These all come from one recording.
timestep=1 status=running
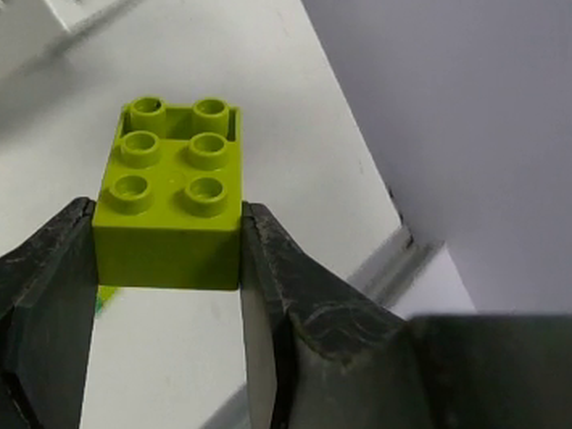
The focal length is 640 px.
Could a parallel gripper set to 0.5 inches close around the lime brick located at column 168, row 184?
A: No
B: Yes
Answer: A: No
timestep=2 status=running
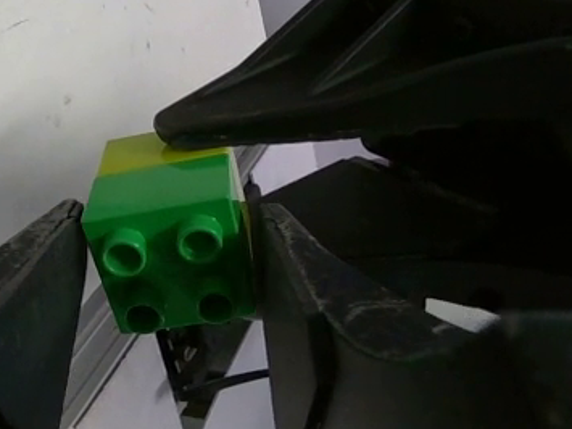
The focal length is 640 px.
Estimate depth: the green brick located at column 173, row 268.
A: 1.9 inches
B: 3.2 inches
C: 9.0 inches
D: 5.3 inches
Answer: D: 5.3 inches
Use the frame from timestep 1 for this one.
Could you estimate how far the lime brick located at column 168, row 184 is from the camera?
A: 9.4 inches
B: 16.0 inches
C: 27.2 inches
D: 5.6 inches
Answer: D: 5.6 inches
